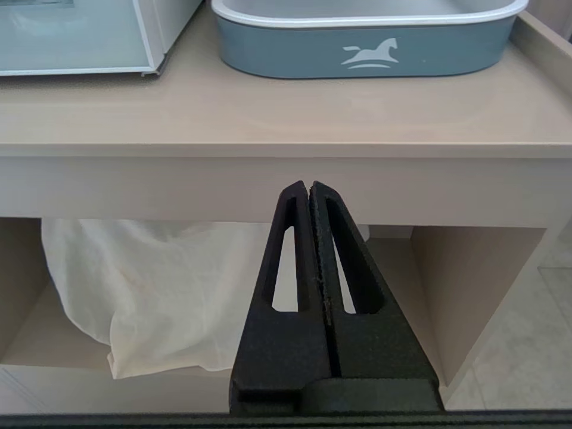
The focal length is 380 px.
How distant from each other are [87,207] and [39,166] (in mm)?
60

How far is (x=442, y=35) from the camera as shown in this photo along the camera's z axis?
1.220 ft

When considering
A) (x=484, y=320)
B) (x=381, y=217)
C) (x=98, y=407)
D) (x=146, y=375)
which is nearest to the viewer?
(x=381, y=217)

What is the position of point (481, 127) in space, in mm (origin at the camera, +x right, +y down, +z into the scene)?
(167, -75, 332)

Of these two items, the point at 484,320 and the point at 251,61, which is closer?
the point at 251,61

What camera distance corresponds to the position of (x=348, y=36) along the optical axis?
37.4 cm

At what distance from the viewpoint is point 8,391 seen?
78.8cm

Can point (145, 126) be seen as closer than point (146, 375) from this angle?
Yes

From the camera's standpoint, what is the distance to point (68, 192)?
14.76 inches

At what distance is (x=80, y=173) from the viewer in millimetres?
355

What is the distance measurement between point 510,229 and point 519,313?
34.97 inches

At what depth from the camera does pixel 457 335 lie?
61.7 cm

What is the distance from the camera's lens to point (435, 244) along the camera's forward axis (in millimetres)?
729

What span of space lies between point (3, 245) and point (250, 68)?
60.8cm

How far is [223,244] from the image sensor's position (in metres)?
0.56

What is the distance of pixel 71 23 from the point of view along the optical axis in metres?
0.37

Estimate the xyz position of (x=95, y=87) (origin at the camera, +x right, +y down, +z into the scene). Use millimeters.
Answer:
(-206, -137, 405)

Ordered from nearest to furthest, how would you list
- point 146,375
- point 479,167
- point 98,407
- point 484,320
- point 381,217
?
point 479,167 < point 381,217 < point 484,320 < point 146,375 < point 98,407

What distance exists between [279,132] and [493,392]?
3.450ft

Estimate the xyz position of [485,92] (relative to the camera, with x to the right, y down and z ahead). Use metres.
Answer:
(0.193, -0.118, 0.375)

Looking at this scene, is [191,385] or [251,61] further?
[191,385]

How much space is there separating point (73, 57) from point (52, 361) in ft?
1.90

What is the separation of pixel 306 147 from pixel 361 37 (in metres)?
0.14
